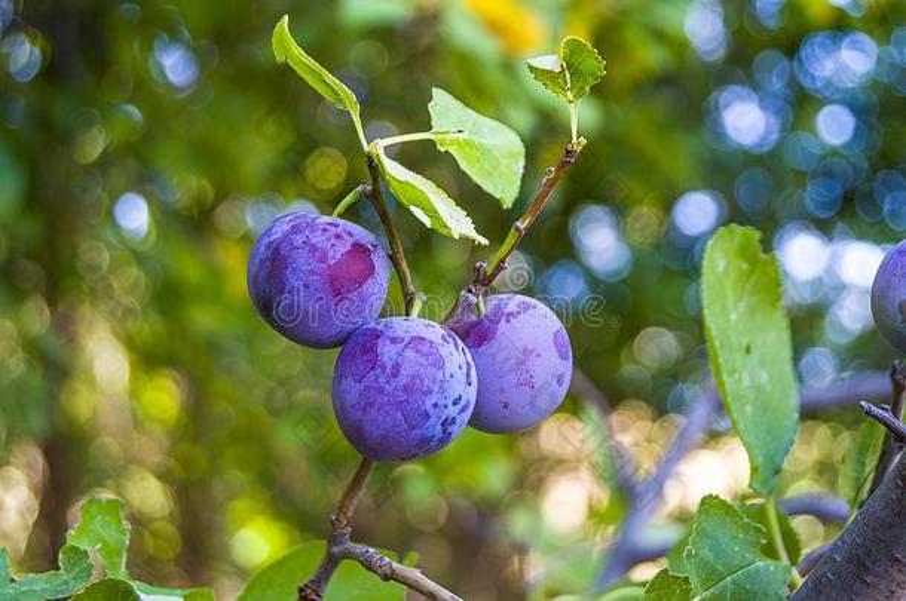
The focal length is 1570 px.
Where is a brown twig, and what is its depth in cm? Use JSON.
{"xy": [391, 235], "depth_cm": 31.3}
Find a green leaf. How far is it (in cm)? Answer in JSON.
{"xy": [752, 347], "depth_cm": 39.6}
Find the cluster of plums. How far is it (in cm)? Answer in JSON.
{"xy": [406, 355], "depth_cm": 31.9}
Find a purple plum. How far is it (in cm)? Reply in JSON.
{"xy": [403, 389], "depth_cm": 32.2}
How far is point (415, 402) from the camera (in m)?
0.322
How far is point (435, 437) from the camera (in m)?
0.326
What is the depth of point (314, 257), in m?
0.329
